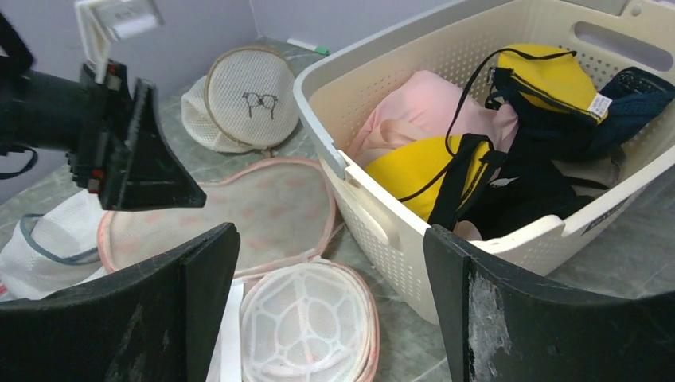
Operator: quick check: the basket at <383, 48> left or right of the tool tip
Robot: right
Operator: Is the bra at <550, 76> less than 0.44 m away from the gripper tips or not?
Robot: yes
Operator: Measured only along the gripper's pointing direction, how far away from the fingertips is the basket at <383, 48> in meters? Number only.
Robot: 0.283
